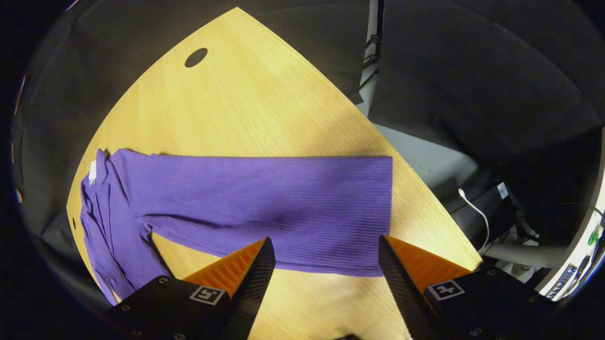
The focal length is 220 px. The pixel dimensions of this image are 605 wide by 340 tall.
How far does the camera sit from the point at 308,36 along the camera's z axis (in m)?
0.504

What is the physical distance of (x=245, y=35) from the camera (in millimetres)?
290

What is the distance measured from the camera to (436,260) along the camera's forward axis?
91 millimetres

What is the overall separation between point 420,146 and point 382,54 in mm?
565

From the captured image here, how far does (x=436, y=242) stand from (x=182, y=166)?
1.041 ft

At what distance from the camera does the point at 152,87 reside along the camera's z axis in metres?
0.325

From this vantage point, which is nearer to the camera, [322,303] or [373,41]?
[322,303]

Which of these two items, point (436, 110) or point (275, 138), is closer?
point (275, 138)

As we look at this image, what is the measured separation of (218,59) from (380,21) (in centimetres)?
54.0

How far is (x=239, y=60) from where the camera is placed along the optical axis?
0.905 feet

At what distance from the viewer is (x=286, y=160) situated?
8.64 inches

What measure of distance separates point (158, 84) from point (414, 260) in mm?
489

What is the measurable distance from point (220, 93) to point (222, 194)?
0.532ft

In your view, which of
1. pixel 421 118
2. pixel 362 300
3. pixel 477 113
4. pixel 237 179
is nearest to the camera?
pixel 362 300

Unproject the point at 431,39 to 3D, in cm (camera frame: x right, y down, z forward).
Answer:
(35.7, -41.0, 39.8)

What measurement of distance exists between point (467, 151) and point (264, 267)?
101.0 centimetres

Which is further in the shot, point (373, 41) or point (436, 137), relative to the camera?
point (436, 137)

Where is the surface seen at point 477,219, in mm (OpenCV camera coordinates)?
(494, 178, 433)

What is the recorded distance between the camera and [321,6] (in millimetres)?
387

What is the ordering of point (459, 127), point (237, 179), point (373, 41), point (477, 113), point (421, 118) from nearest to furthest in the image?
point (237, 179) → point (477, 113) → point (373, 41) → point (459, 127) → point (421, 118)

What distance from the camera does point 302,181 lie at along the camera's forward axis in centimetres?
21.1

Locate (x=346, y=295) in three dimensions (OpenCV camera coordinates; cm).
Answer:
(4.1, 14.7, 17.7)

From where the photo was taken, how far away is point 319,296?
18.3 centimetres
